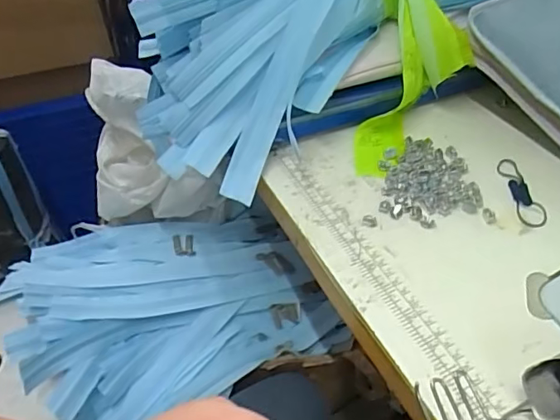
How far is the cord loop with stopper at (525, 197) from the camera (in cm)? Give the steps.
Edge pixels: (498, 161), (540, 227)
Real span ≈ 7.3 cm
Span in pixels = √((540 - 498)² + (227 - 161)²) = 78 px
Focal length ≈ 510 px
Distance = focal length · real span / span in pixels = 510 · 7.3 / 78 = 47.7 cm
